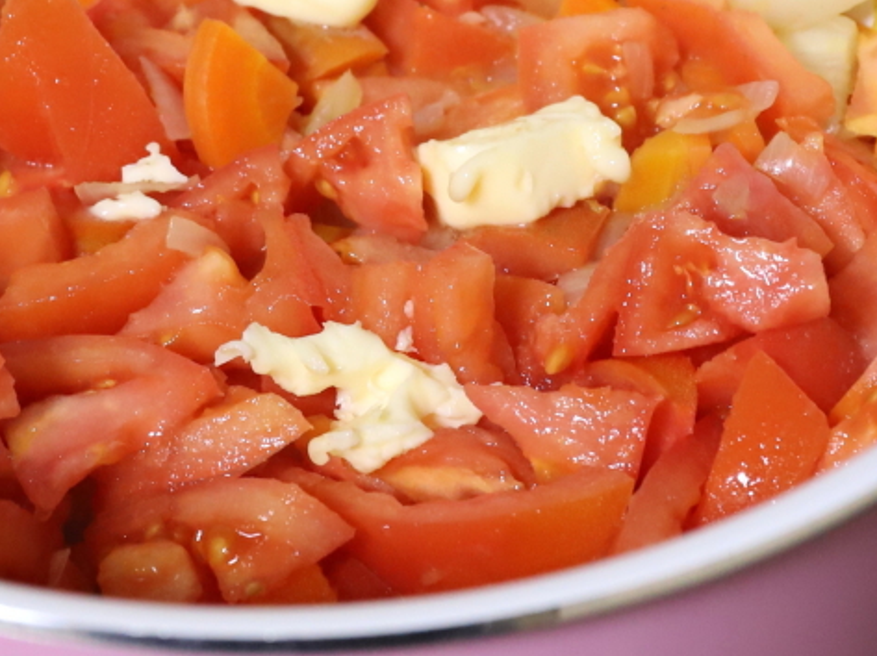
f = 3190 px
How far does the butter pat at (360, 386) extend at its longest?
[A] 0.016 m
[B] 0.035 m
B
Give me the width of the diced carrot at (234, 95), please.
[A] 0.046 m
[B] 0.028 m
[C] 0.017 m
C
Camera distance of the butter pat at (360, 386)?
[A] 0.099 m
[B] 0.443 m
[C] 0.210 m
B
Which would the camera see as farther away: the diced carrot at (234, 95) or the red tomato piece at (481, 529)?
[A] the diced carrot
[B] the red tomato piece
A
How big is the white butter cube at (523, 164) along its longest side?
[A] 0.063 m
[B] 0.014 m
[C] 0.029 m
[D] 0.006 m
C
